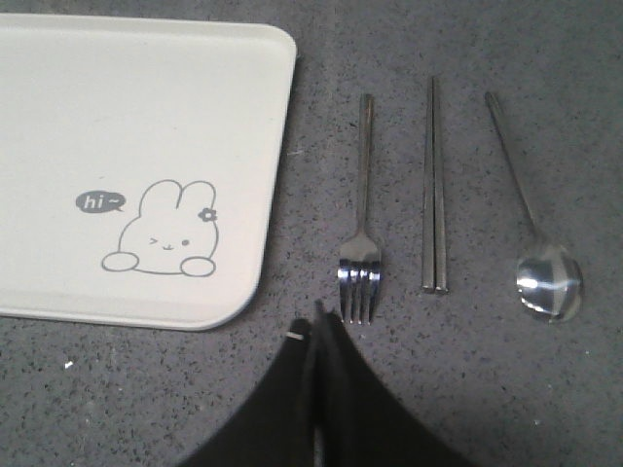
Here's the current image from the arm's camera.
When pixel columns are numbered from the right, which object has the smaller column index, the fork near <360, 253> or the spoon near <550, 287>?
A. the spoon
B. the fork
A
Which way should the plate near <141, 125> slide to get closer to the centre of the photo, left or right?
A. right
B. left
A
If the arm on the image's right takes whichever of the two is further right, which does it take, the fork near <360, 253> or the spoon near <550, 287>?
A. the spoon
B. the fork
A
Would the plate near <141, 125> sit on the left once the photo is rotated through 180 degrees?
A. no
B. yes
A
